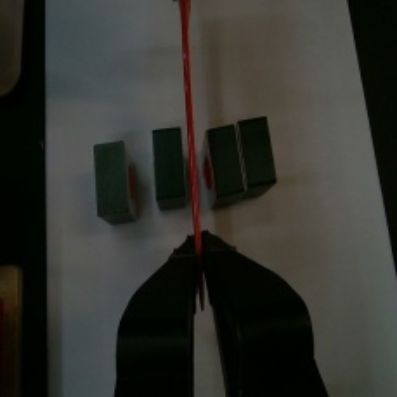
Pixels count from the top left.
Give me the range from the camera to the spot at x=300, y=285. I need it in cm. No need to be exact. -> 18 centimeters
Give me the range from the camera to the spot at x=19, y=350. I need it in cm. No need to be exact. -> 17 centimeters
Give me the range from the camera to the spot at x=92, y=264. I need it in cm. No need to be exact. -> 18 centimeters
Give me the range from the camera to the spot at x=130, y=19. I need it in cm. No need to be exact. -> 22 centimeters
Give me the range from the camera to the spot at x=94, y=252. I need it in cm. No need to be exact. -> 19 centimeters
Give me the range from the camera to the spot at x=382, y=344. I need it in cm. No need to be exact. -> 18 centimeters
